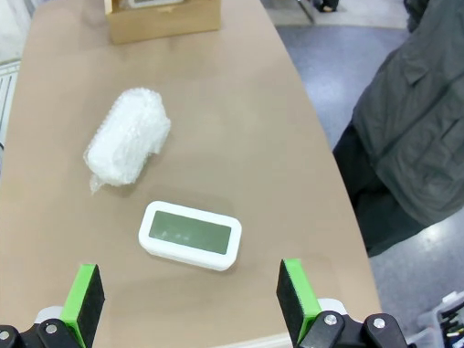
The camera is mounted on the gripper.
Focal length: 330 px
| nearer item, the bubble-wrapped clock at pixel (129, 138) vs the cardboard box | the bubble-wrapped clock |
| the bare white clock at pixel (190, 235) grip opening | 75 mm |
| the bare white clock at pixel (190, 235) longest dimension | 136 mm |
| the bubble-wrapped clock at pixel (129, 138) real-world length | 183 mm |
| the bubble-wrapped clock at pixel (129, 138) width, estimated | 88 mm |
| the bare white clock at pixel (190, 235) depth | 444 mm |
